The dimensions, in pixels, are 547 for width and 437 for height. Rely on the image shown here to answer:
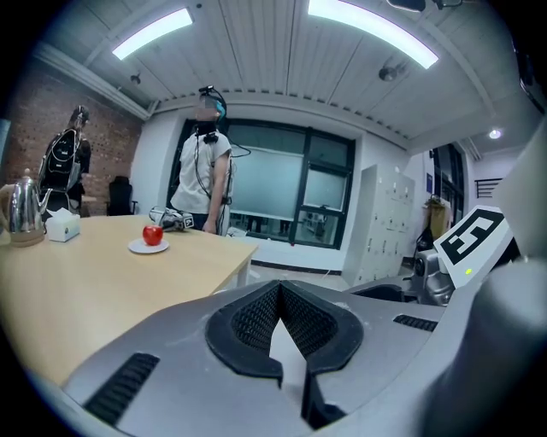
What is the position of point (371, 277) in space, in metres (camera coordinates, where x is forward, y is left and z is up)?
(1.566, -1.402, -0.910)

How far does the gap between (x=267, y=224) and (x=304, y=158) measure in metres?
1.364

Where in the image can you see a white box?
(62, 225)

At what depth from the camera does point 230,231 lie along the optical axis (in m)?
2.103

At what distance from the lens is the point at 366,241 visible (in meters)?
1.538

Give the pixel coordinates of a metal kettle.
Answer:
(25, 208)

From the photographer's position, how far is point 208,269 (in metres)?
0.344

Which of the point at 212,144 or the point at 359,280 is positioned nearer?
the point at 212,144

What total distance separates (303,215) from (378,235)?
1219mm

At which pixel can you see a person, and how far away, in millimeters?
(206, 179), 735 millimeters

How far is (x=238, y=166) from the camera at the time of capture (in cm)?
221.0

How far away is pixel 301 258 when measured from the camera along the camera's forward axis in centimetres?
200.0

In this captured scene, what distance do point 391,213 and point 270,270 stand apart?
1.981 metres

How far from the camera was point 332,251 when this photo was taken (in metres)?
2.156

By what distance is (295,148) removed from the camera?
2.203m

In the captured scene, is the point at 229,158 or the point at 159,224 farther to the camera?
the point at 229,158

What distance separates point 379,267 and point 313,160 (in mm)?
2079

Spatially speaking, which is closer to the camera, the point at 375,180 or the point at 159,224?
the point at 159,224

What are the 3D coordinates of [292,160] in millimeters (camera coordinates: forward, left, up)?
(2195, -282, 1020)

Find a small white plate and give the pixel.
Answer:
[147,248]

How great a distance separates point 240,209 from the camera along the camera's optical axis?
2262 mm
